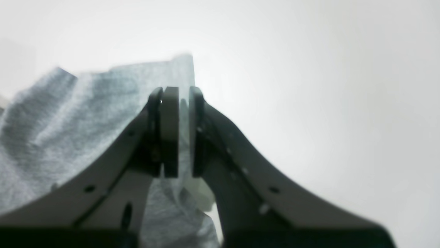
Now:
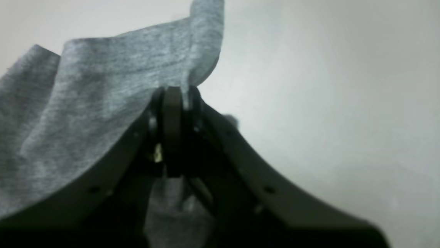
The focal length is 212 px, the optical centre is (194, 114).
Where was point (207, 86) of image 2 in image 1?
hidden
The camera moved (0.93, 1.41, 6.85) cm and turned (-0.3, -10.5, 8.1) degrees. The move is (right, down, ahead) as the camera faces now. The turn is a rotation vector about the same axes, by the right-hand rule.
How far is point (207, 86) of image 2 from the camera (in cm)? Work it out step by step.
Match in image 1: hidden, so can't triangulate
Estimated depth ≈ 12.4 cm
